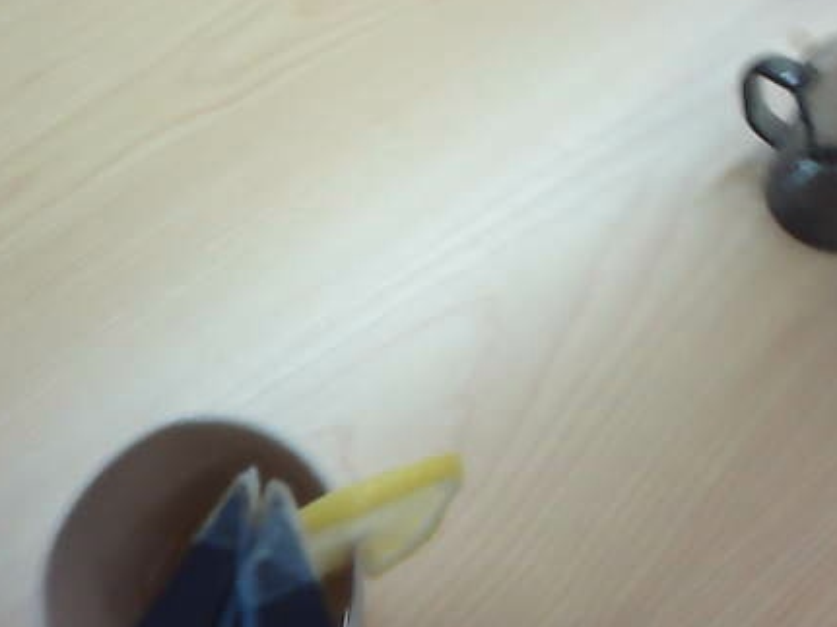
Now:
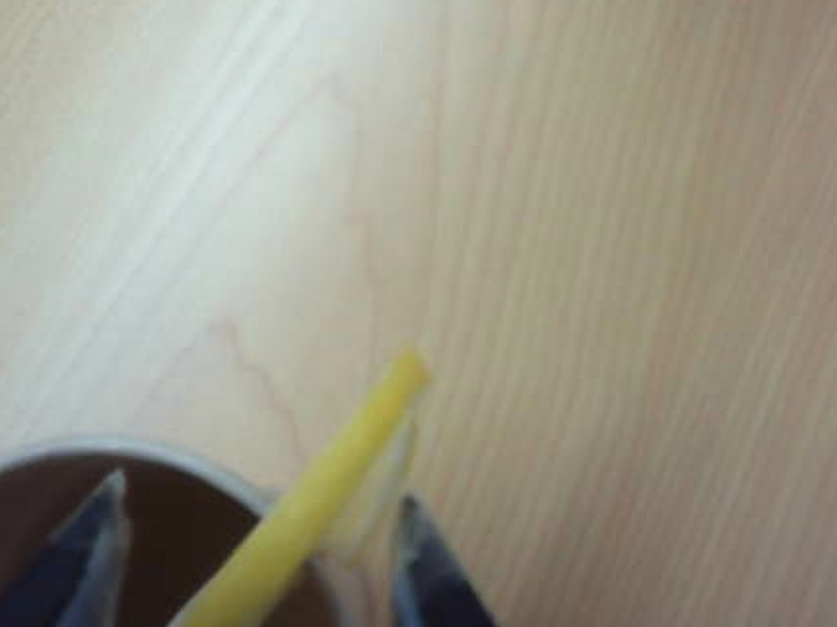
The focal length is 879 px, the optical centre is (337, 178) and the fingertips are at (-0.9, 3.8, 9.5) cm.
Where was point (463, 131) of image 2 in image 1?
[564, 376]
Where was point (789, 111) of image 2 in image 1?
[808, 471]
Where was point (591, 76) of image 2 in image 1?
[672, 380]
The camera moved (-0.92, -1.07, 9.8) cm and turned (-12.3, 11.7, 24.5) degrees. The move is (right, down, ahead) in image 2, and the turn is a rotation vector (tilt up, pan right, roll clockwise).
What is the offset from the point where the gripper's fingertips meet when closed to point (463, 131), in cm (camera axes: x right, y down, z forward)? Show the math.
Same point in image 1: (564, 376)
Lens distortion: small
With the camera's turn undone = (564, 376) rotated by (12.3, -11.7, -24.5) degrees = (401, 117)
Parallax in x = 401 - 463 = -62 px
Pixels from centre = 401 - 337 = 64 px
Depth = (focal length * move right - pixels from centre * move ahead) / parallax = (879 * (-0.92) - 64 * 9.8) / (-62) = (-808.68 - 627.2) / (-62) = -1435.88 / (-62) = 23.2 cm
Right of the camera = (x - centre x) * depth / focal length = (463 - 337) * 23.2 / 879 = 3.3 cm
Down from the camera = (y - centre y) * depth / focal length = (131 - 178) * 23.2 / 879 = -1.2 cm
Offset = (right, down, depth) - fingertips = (3.3, -1.2, 23.2) - (-0.9, 3.8, 9.5) = (4.2, -5.0, 13.7) cm
If I closed now, would that point be between the fingertips? no
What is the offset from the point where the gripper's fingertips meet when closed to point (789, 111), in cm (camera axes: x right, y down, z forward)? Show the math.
Same point in image 1: (808, 471)
Lens distortion: small
With the camera's turn undone = (808, 471) rotated by (12.3, -11.7, -24.5) degrees = (624, 102)
Parallax in x = 624 - 789 = -165 px
Pixels from centre = 624 - 337 = 287 px
Depth = (focal length * move right - pixels from centre * move ahead) / parallax = (879 * (-0.92) - 287 * 9.8) / (-165) = (-808.68 - 2812.6) / (-165) = -3621.28 / (-165) = 21.9 cm
Right of the camera = (x - centre x) * depth / focal length = (789 - 337) * 21.9 / 879 = 11.3 cm
Down from the camera = (y - centre y) * depth / focal length = (111 - 178) * 21.9 / 879 = -1.7 cm
Offset = (right, down, depth) - fingertips = (11.3, -1.7, 21.9) - (-0.9, 3.8, 9.5) = (12.2, -5.5, 12.4) cm
If I closed now, would that point be between the fingertips? no
